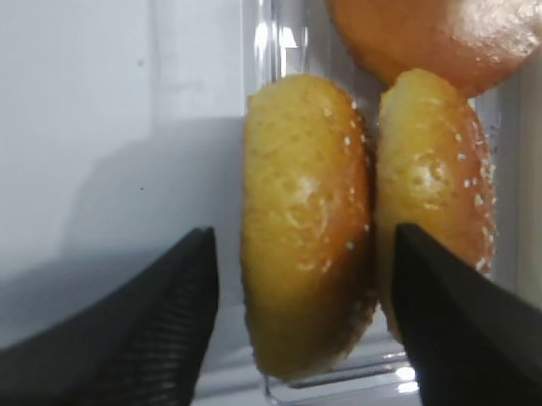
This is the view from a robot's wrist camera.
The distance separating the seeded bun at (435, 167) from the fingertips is 4.5 cm.
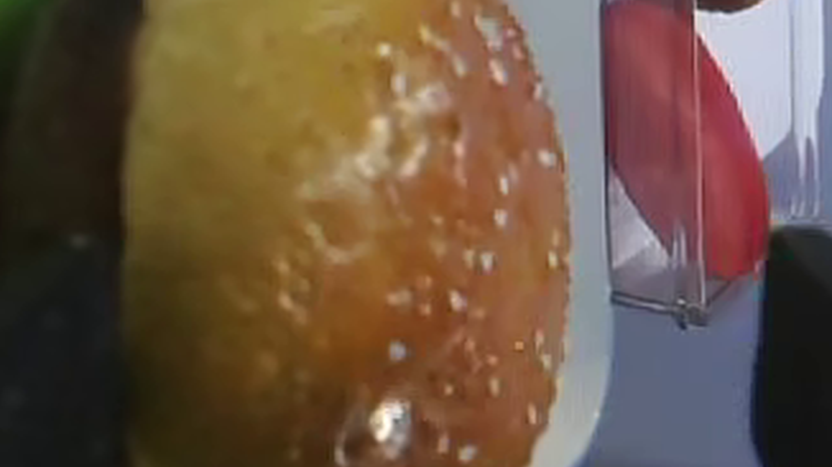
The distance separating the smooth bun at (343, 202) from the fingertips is 2.1 cm.
